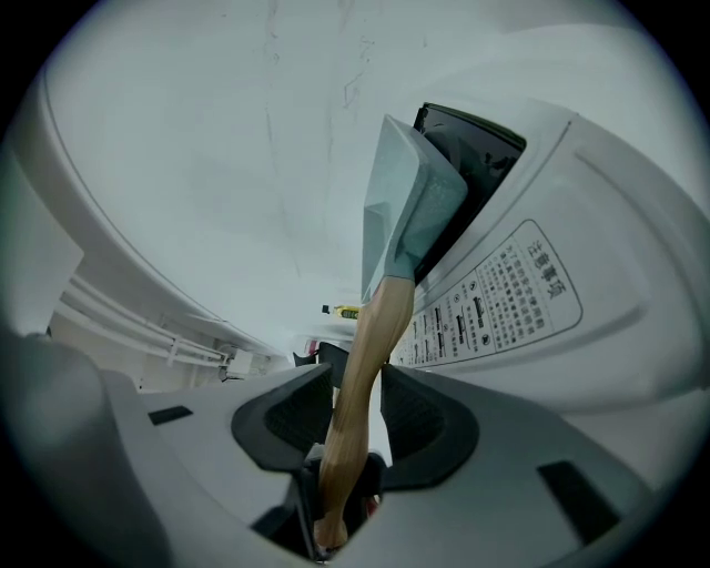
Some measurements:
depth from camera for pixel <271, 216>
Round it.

~38 centimeters

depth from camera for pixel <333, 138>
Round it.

~22 centimeters

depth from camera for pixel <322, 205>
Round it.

~34 centimeters

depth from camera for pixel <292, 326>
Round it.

~140 centimeters

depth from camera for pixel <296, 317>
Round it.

~115 centimeters

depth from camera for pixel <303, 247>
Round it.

~48 centimeters

